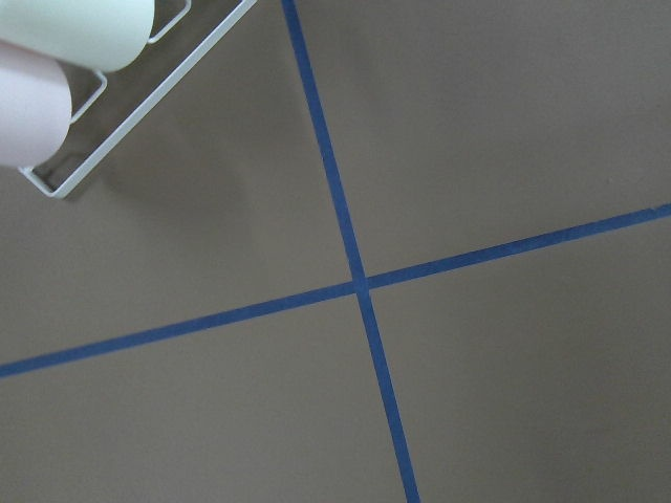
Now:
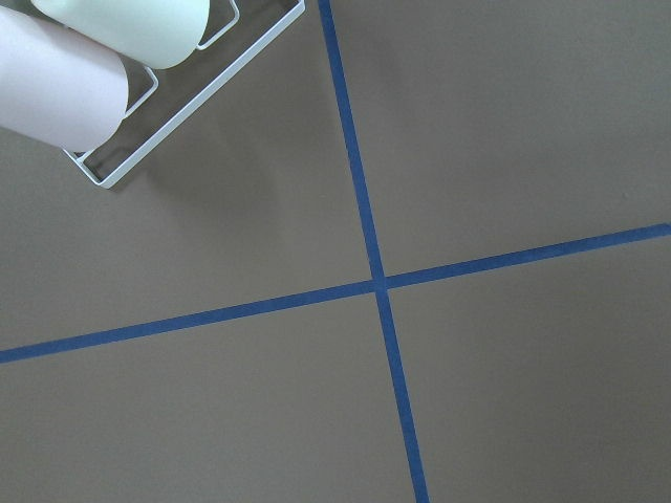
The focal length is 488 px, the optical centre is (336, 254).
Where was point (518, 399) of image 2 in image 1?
[505, 394]
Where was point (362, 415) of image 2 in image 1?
[348, 420]
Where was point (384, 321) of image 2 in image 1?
[366, 323]
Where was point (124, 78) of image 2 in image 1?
[64, 86]
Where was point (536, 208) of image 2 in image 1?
[518, 197]
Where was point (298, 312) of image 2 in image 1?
[276, 319]
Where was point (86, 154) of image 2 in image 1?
[34, 165]
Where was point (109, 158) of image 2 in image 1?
[60, 165]
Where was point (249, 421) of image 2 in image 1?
[232, 434]
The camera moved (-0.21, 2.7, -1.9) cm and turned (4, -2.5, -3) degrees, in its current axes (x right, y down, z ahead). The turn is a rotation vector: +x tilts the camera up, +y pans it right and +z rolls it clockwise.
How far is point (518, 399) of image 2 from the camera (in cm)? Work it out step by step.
Match in image 1: (505, 394)
Lens distortion: small
Corrected for the turn = (505, 394) rotated by (-4, 2.5, 3) degrees = (525, 444)
Parallax in y = 444 − 399 = 45 px
Pixels from centre = 444 − 254 = 190 px
Depth = (focal length × move down − pixels from centre × move ahead) / parallax = (488 × 2.7 − 190 × (-1.9)) / 45 = (1317.6 − (-361)) / 45 = 1678.6 / 45 = 37.3 cm
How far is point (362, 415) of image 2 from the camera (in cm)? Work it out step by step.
Match in image 1: (348, 420)
Lens distortion: small
Corrected for the turn = (348, 420) rotated by (-4, 2.5, 3) degrees = (360, 460)
Parallax in y = 460 − 415 = 45 px
Pixels from centre = 460 − 254 = 206 px
Depth = (focal length × move down − pixels from centre × move ahead) / parallax = (488 × 2.7 − 206 × (-1.9)) / 45 = (1317.6 − (-391.4)) / 45 = 1709 / 45 = 38.0 cm
